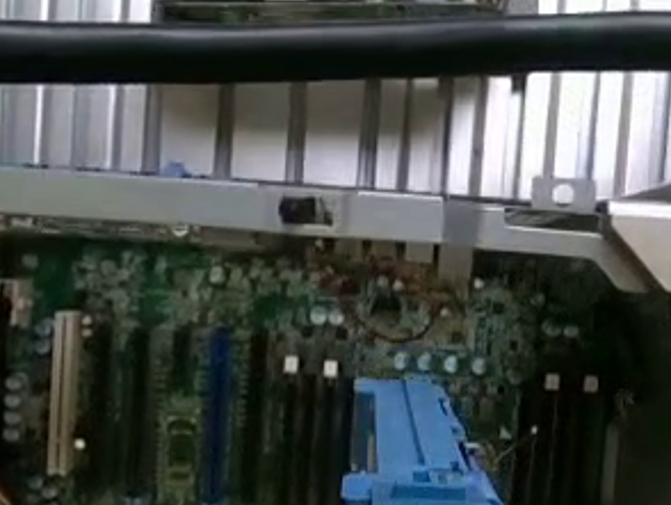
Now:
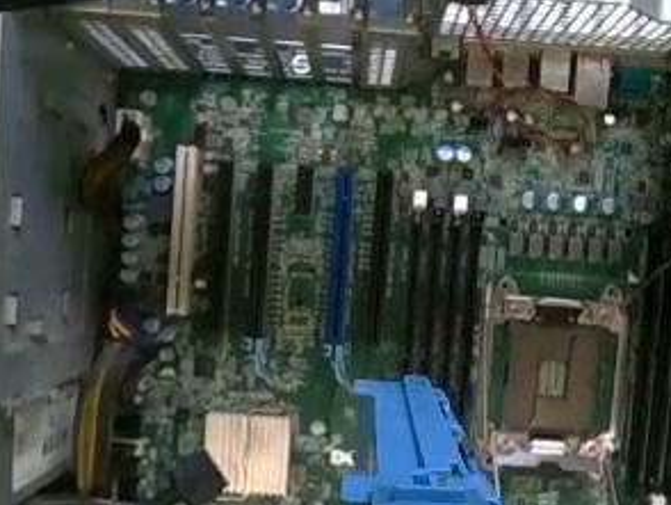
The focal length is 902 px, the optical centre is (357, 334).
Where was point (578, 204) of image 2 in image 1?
[449, 365]
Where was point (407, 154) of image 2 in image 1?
[282, 314]
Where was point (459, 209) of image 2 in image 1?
[329, 374]
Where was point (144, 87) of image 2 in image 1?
[26, 251]
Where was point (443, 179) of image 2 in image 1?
[317, 340]
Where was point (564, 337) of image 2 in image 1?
hidden
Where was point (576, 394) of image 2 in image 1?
out of view
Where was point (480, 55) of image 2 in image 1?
hidden
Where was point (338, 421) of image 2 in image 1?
out of view
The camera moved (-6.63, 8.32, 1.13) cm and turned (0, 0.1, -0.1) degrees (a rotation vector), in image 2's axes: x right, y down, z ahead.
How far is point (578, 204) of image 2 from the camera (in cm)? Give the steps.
Match in image 1: (449, 365)
Lens distortion: small
Corrected for the turn = (449, 365) rotated by (0, -0.1, 0.1) degrees = (447, 365)
Disparity in y = 365 - 204 = 161 px
Pixels from centre = 365 - 334 = 31 px
Depth = (focal length * move down - pixels from centre * move ahead) / disparity = (902 * 8.32 - 31 * 1.13) / 161 = (7504.64 - 35.03) / 161 = 7469.61 / 161 = 46.4 cm
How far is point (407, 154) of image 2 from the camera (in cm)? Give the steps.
Match in image 1: (282, 314)
Lens distortion: small
Corrected for the turn = (282, 314) rotated by (0, -0.1, 0.1) degrees = (280, 314)
Disparity in y = 314 - 154 = 160 px
Pixels from centre = 314 - 334 = -20 px
Depth = (focal length * move down - pixels from centre * move ahead) / disparity = (902 * 8.32 - (-20) * 1.13) / 160 = (7504.64 - (-22.6)) / 160 = 7527.24 / 160 = 47.0 cm
